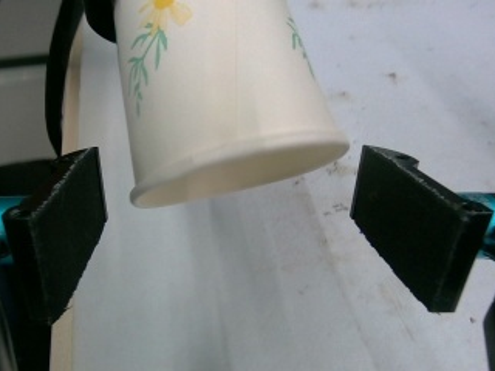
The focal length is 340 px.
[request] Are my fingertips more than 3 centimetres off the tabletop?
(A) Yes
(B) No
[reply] A
